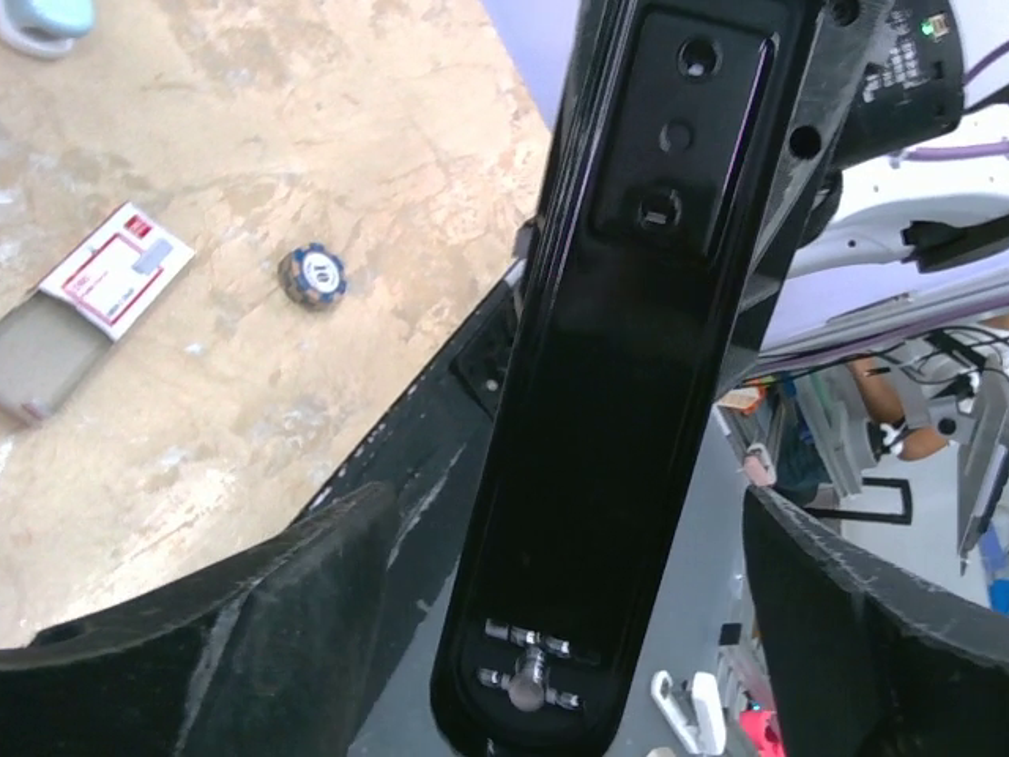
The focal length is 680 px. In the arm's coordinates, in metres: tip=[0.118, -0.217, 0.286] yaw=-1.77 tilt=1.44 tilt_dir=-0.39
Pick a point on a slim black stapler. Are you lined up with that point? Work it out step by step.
Slim black stapler: at (620, 395)
Where the gripper would land if lowered straight down: (38, 614)
Gap right in the image: about -0.027 m (as if seen from straight overhead; perspective puts the point's pixel right of the landing spot)
Gap up in the image: about 0.005 m
Image right, in the arm's axes = (cos(yaw), sin(yaw)) = (cos(-1.77), sin(-1.77)) = (-0.198, -0.980)
Image up, in the arm's axes = (-sin(yaw), cos(yaw)) = (0.980, -0.198)
Move = gap right * image right + gap up * image up = -0.027 * (-0.198, -0.980) + 0.005 * (0.980, -0.198) = (0.010, 0.025) m
Goal = tip + move = (0.118, -0.217) + (0.010, 0.025) = (0.128, -0.192) m
Length of the move = sqrt(0.010^2 + 0.025^2) = 0.027 m
Lined up (within 0.02 m)? 0.027 >= 0.02, so no
